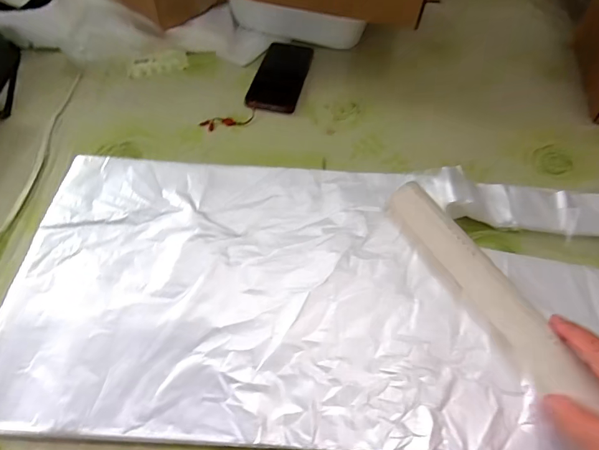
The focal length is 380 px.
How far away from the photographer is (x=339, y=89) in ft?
1.937

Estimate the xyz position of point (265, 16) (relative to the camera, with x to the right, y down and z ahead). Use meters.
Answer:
(-0.059, -0.362, 0.655)

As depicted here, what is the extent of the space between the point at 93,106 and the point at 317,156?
1.102 feet

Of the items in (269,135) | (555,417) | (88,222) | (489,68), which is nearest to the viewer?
(555,417)

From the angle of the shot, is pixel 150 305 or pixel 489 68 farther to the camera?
pixel 489 68

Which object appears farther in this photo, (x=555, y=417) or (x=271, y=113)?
(x=271, y=113)

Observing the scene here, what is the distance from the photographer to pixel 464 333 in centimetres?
37.6

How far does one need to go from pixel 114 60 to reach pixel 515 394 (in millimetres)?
683

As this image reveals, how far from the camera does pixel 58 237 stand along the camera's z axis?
1.392ft

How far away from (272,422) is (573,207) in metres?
0.420

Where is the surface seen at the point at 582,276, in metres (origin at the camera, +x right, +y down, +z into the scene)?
(0.303, 0.055, 0.405)

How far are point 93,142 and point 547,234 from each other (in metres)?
0.591

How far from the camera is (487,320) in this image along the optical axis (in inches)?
14.78

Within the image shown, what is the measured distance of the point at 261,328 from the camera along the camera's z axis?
37.6cm

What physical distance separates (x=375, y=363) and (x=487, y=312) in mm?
125

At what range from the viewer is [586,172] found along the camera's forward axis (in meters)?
0.501

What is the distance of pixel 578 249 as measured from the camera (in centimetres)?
43.4

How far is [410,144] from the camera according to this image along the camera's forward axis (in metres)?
0.532

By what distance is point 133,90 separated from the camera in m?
0.573

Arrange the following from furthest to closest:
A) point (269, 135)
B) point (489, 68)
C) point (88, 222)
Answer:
point (489, 68) > point (269, 135) > point (88, 222)

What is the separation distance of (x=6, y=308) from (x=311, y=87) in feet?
1.583

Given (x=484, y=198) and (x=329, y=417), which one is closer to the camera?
(x=329, y=417)

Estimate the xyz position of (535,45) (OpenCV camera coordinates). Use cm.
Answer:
(40.5, -30.7, 64.7)
